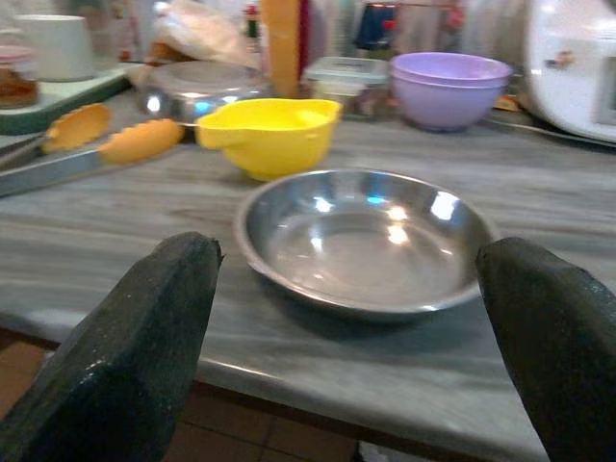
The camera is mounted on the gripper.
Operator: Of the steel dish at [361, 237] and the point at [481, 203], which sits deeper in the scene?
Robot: The point at [481, 203].
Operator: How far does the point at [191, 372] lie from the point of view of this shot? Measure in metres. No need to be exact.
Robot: 0.08 m.
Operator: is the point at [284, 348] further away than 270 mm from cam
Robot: No.
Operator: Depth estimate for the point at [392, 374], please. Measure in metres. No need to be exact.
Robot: 0.19 m.
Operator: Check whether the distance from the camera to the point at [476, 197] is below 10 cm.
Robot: No.
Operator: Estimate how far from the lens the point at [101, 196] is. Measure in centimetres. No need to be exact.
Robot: 33 cm.
